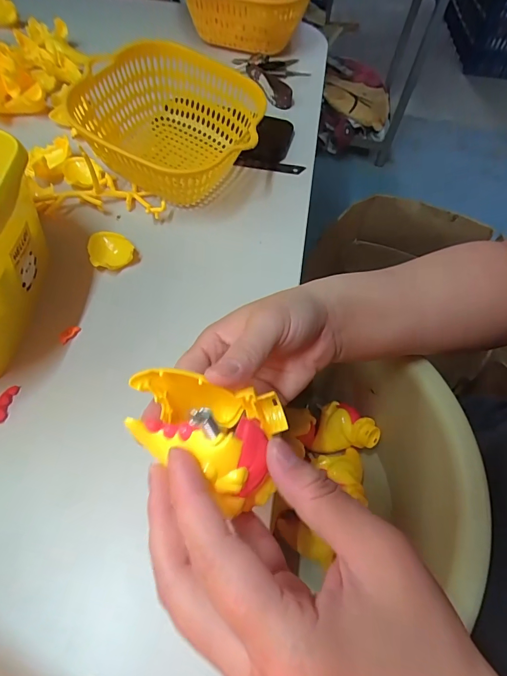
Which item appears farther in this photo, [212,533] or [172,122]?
[172,122]

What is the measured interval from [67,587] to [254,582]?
18.9cm

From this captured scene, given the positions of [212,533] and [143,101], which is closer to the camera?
[212,533]

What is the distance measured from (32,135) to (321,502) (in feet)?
1.76

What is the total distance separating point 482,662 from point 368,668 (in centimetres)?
5.9

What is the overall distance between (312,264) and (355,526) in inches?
38.81

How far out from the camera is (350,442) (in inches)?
15.93

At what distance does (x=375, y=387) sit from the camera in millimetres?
391

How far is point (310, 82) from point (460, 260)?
38.2 cm

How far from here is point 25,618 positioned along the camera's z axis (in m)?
0.23

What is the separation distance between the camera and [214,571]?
0.13 m

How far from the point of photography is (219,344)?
0.25 m

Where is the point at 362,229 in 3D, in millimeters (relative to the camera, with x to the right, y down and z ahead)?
(279, -278, 1007)

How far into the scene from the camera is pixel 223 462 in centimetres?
15.9

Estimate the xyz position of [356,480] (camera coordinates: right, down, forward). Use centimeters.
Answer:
(9.8, 13.6, 37.3)

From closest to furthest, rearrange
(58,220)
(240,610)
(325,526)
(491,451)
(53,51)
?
(240,610) < (325,526) < (491,451) < (58,220) < (53,51)

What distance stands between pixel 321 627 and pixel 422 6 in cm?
265.8

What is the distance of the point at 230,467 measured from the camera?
0.524ft

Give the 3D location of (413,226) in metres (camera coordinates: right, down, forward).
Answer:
(0.398, -0.277, 0.975)

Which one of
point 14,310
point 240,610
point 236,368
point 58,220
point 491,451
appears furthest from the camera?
point 58,220

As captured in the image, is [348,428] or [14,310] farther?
[348,428]

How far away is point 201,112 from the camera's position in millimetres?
444

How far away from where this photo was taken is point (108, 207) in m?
0.40
